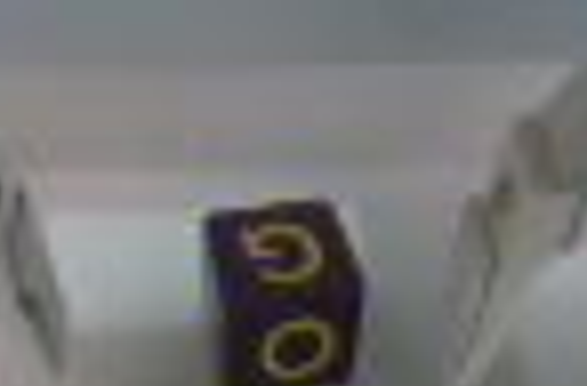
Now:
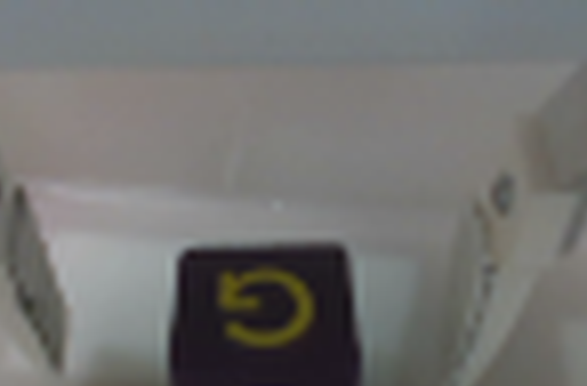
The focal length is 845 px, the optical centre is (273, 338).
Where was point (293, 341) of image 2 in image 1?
[312, 277]
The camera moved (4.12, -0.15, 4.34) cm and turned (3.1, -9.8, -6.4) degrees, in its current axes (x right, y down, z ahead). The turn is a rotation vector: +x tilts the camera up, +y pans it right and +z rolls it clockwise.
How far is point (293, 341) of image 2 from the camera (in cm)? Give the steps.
In image 1: (312, 277)
Lens distortion: small
With the camera's turn undone = (312, 277) rotated by (-3.1, 9.8, 6.4) degrees = (463, 335)
Disparity in x = 463 − 293 = 170 px
Pixels from centre = 463 − 273 = 190 px
Depth = (focal length × move right − pixels from centre × move ahead) / disparity = (845 × 4.12 − 190 × 4.34) / 170 = (3481.4 − 824.6) / 170 = 2656.8 / 170 = 15.6 cm
